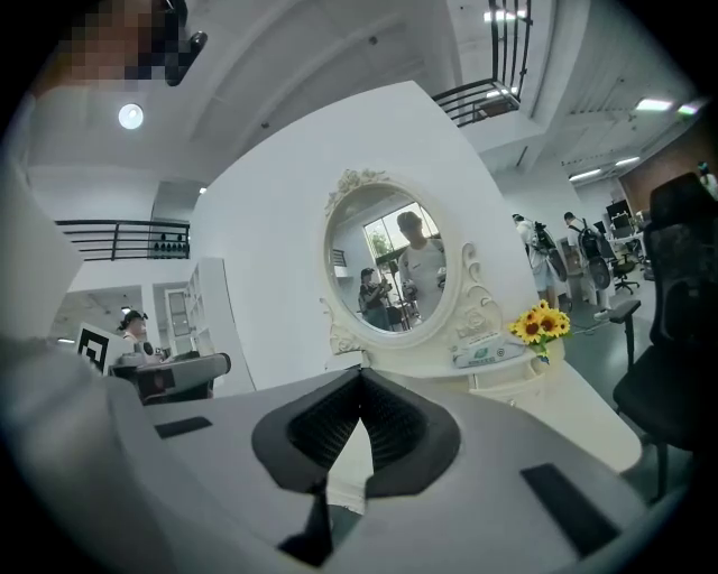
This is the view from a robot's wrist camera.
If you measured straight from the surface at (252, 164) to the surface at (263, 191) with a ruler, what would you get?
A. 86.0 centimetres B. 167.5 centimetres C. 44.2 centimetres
C.
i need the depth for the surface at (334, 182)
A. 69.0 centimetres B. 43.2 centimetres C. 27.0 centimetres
A.
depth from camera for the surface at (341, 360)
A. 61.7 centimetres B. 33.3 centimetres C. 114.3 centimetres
A.
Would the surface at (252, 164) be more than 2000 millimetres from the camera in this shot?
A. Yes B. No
B.
